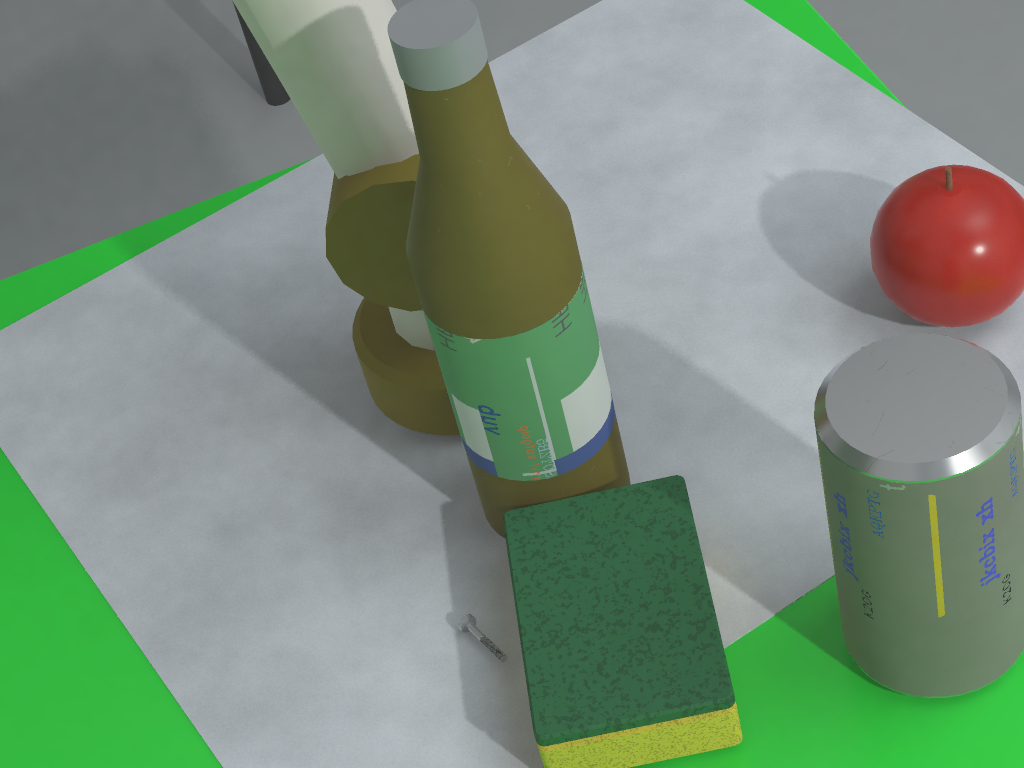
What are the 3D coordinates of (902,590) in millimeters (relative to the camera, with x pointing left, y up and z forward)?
(-130, -68, 720)

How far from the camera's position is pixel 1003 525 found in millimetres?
707

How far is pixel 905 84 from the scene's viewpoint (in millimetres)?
2085

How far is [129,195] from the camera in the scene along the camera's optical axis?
7.201 feet

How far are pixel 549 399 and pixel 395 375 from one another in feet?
0.36

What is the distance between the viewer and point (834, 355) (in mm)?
889

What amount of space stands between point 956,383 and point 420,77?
20.0 centimetres

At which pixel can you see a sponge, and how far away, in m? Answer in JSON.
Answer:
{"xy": [619, 628], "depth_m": 0.774}

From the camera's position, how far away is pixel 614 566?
2.606 ft

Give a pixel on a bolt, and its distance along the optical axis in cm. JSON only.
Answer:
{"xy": [470, 626], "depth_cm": 81.9}

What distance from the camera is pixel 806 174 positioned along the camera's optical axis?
3.190 ft

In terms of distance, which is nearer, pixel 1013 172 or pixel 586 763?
pixel 586 763

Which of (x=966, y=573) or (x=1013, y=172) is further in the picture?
(x=1013, y=172)

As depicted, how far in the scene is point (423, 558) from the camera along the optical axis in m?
0.85

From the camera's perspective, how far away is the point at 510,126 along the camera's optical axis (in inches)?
40.85

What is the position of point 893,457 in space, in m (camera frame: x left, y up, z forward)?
(-0.120, -0.023, 0.682)

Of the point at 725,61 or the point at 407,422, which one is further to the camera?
the point at 725,61

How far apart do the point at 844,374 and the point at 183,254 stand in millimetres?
407

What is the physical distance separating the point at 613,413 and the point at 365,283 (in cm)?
10.9
